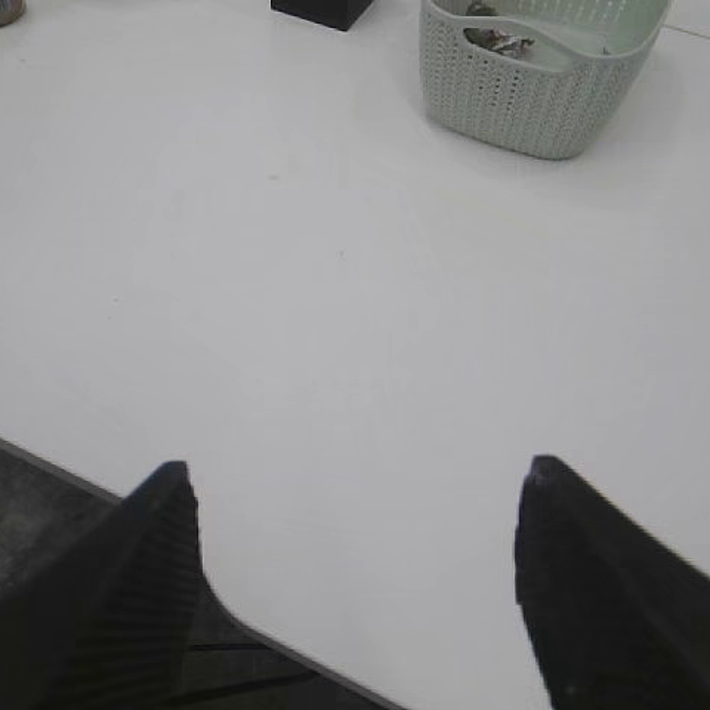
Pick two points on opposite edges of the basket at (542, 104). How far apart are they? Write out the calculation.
True size ≈ 13.8 cm
Edge pixels: (422, 79), (632, 79)
Size in the image = 632 - 422 = 210 px
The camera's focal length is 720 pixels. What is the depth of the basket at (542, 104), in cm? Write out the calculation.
Depth = focal length * true size / size in the image = 720 * 13.8 / 210 = 47.3 cm
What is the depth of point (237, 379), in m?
0.393
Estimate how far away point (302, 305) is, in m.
0.426
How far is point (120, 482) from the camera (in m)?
0.354
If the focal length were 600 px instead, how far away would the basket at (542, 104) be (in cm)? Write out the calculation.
Depth = focal length * true size / size in the image = 600 * 13.8 / 210 = 39.4 cm
